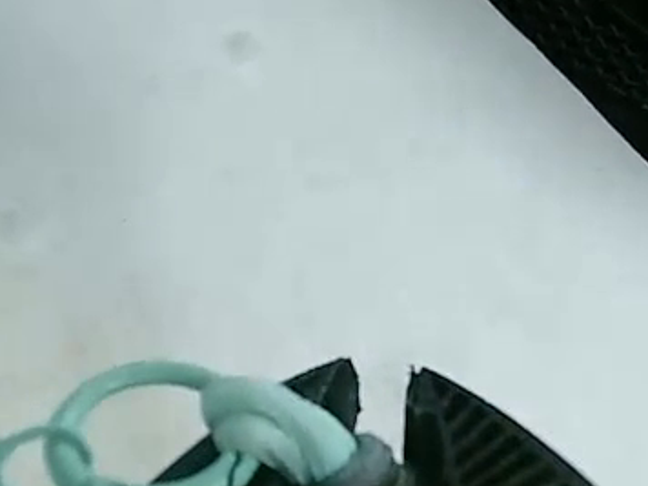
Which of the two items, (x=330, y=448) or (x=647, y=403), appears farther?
(x=647, y=403)

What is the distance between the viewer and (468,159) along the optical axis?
1.185ft

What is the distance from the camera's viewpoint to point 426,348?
32.8 centimetres

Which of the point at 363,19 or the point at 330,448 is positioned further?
the point at 363,19

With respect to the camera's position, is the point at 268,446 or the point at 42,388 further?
the point at 42,388

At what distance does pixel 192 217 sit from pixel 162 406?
70 millimetres

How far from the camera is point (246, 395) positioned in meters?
0.118

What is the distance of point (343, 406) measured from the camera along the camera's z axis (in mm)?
130

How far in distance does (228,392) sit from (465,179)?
255 millimetres

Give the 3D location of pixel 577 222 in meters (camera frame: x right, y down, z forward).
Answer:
(0.118, -0.009, 0.371)

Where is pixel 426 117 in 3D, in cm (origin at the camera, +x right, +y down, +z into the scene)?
(4.5, -5.6, 36.0)

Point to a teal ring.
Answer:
(137, 446)

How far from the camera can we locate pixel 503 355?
1.111 feet

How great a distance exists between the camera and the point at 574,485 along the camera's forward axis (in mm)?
100

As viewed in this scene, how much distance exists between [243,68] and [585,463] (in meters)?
0.217

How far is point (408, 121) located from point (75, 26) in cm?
13.6

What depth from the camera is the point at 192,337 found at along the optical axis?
0.301m

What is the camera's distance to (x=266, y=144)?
1.089 ft
